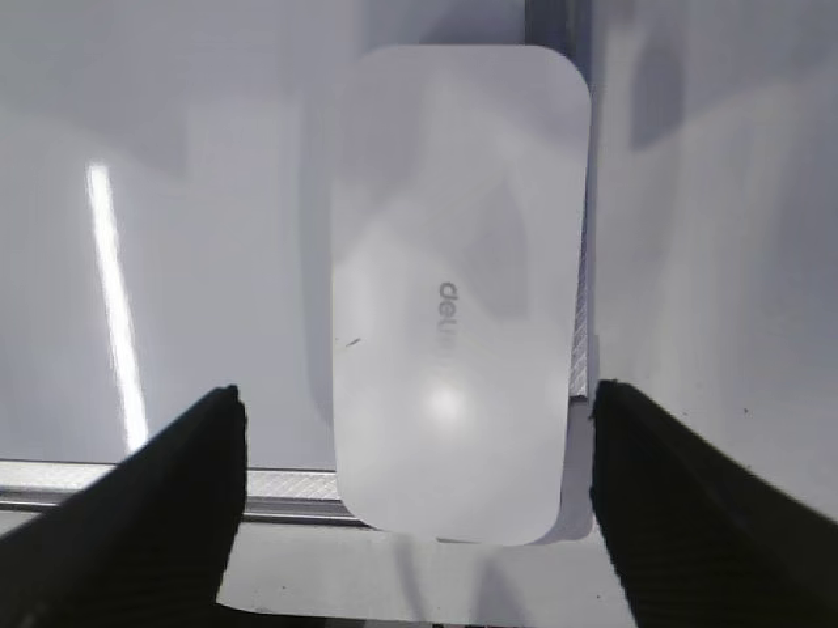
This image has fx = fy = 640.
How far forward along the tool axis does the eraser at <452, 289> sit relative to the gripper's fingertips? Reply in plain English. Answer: Counting only the direction the gripper points, the eraser at <452, 289> is ahead of the jaw tips by 43 mm.
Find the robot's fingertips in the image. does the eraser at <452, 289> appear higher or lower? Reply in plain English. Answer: In the image, the eraser at <452, 289> appears higher than the robot's fingertips.
